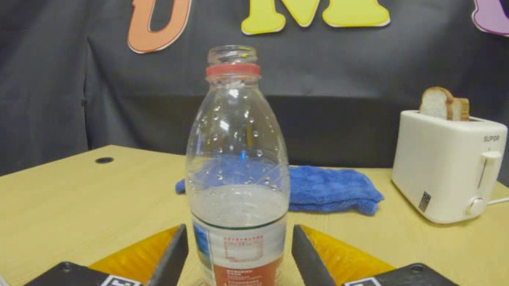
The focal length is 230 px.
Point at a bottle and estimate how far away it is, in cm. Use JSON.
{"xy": [235, 152], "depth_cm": 10.7}
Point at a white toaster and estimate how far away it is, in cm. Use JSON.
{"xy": [434, 163], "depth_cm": 23.5}
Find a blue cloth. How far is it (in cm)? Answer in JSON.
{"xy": [326, 191], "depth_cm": 33.9}
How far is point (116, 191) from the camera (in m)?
0.385
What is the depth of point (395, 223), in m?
0.248
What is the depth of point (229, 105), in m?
0.114
